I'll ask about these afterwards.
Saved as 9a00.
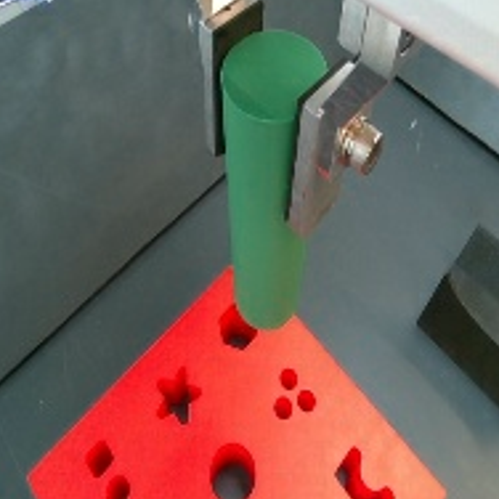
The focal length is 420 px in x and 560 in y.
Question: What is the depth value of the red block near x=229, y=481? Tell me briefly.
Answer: Estimated at 0.350 m.

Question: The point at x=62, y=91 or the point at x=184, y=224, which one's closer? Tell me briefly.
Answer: Going with the point at x=62, y=91.

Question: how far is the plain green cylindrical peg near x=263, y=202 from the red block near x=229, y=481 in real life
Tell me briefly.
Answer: Looks like 0.265 m.

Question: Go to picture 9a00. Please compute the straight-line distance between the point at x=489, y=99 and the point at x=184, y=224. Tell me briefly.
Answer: Just about 0.426 m.

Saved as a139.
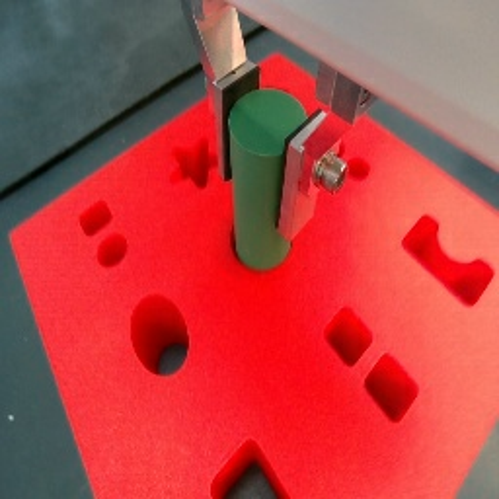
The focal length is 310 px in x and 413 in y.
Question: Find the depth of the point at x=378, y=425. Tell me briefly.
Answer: Looks like 0.129 m.

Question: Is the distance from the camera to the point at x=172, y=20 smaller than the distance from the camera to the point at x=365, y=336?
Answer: No.

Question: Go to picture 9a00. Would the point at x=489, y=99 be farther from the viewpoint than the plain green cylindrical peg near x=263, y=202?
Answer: Yes.

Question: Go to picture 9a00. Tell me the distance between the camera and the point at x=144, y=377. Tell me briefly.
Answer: About 0.348 m.

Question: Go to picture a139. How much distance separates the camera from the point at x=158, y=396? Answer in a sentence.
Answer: The depth is 0.140 m.

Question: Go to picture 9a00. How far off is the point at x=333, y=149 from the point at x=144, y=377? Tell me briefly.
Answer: About 0.280 m, straight-line.

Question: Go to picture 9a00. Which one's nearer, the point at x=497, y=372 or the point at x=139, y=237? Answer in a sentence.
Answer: The nearer one is the point at x=497, y=372.

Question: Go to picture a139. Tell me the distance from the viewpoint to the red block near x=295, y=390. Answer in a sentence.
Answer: The depth is 0.138 m.

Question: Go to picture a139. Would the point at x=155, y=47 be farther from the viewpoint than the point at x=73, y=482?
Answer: Yes.

